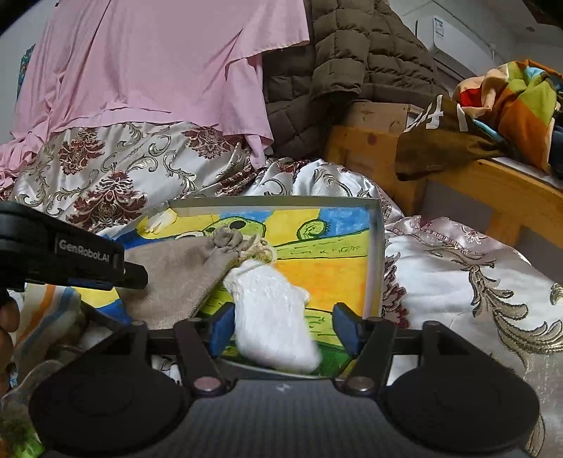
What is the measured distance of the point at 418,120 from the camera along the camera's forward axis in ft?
1.138

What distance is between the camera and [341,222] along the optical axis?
1.032ft

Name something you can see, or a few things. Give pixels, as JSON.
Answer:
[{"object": "tray", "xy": [375, 254]}, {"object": "white pouch", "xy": [273, 317]}]

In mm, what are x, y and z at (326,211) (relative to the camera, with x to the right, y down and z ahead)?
(52, -43, 332)

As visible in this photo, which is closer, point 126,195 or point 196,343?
point 196,343

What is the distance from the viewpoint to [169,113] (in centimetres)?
65.3

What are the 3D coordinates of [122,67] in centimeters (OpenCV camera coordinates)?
(-57.2, -62.7, 62.6)

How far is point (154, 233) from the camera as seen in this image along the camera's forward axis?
0.367 meters

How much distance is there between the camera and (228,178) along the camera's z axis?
554mm

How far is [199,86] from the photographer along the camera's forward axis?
30.69 inches

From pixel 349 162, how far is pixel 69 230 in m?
0.538

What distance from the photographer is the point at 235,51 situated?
0.580 metres

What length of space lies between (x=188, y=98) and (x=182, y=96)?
28mm

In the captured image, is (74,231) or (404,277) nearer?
(74,231)

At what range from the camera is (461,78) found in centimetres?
108.7

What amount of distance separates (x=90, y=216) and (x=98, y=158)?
18.6cm

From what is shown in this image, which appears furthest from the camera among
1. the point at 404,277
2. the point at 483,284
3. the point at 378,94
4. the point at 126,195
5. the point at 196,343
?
the point at 378,94

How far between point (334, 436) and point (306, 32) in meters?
0.753
